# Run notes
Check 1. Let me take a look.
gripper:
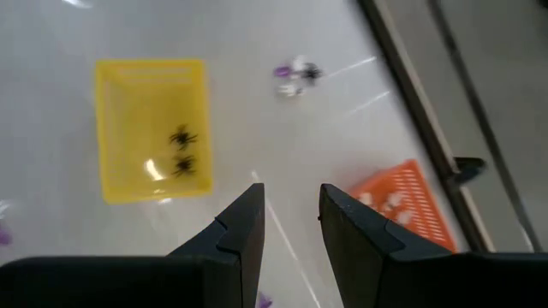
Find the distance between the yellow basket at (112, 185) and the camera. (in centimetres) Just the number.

29.8

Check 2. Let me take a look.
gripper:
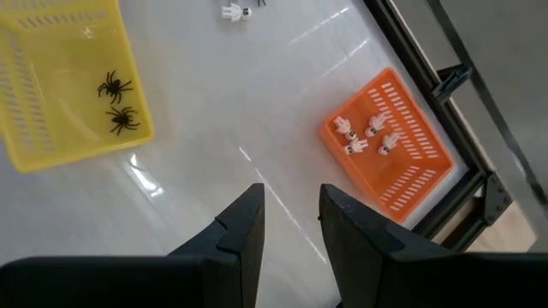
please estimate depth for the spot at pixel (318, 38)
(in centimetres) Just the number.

35.6

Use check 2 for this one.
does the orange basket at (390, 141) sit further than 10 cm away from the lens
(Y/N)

Y

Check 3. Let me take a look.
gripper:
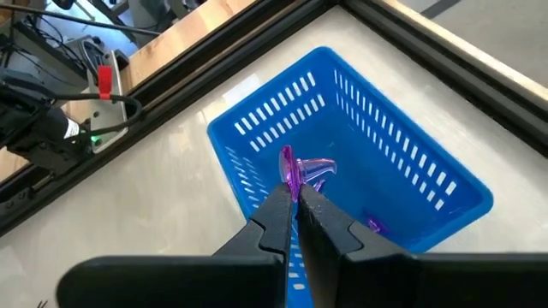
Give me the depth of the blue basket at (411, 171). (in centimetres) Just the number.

18.3

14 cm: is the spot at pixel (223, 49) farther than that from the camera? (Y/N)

Y

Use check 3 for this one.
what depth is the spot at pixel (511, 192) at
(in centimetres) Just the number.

17.4

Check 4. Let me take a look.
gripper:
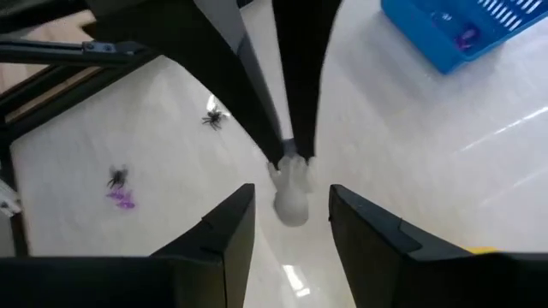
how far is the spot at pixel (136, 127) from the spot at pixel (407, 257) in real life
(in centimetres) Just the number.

36.8

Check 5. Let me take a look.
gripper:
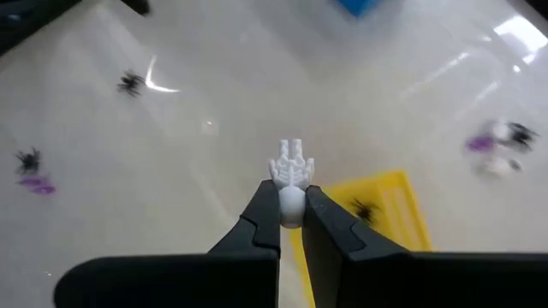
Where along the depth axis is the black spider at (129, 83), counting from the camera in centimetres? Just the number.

33.2

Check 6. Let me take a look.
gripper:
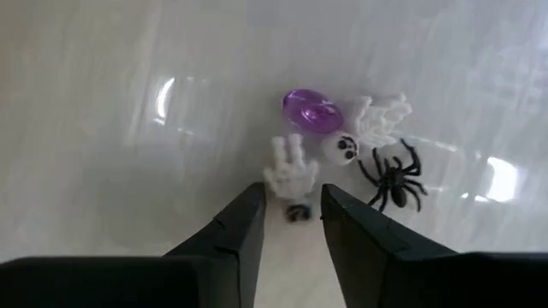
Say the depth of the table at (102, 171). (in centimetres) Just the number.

9.8

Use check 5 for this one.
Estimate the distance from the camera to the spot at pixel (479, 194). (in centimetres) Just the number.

28.8

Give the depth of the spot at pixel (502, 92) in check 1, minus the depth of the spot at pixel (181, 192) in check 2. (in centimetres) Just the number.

126.4

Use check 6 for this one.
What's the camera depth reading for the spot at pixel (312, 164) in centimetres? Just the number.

10.6

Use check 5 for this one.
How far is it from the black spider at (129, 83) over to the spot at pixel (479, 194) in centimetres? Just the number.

41.1

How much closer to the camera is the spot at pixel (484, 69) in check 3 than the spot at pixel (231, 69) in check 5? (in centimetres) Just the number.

12.4

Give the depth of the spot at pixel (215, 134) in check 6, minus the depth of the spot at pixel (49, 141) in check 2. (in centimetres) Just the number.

-16.8

